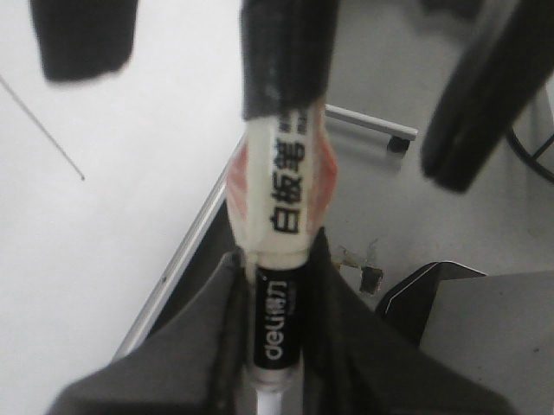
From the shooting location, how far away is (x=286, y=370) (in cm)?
10.4

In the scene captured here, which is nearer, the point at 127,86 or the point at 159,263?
the point at 127,86

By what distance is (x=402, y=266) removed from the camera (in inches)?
40.91

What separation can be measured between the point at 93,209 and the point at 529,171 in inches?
44.78

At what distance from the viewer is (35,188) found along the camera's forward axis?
0.985ft

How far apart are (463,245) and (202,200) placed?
2.814 ft

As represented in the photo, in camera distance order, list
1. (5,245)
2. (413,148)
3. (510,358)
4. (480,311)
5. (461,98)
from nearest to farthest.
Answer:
(461,98) → (5,245) → (510,358) → (480,311) → (413,148)

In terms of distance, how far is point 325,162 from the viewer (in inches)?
3.76

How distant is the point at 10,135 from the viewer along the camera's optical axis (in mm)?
289

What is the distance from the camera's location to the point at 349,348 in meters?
0.073

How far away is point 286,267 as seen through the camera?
0.098 m

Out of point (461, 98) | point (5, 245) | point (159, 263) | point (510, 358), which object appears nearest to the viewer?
point (461, 98)

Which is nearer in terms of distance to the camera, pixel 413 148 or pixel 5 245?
pixel 5 245

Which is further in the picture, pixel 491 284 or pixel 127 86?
pixel 491 284

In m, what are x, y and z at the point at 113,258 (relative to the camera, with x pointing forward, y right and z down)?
(0.341, -0.131, 0.056)

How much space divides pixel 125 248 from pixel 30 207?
0.077 metres

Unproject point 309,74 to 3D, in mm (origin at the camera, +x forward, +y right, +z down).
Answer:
(82, 6, -22)

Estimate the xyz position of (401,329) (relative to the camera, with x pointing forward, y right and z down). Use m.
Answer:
(0.831, 0.240, 0.276)

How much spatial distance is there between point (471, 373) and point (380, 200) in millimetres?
596

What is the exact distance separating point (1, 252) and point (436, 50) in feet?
4.351

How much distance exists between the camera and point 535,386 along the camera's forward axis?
44.9cm

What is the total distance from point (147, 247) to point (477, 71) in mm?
321

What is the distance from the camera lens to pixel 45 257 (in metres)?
0.307
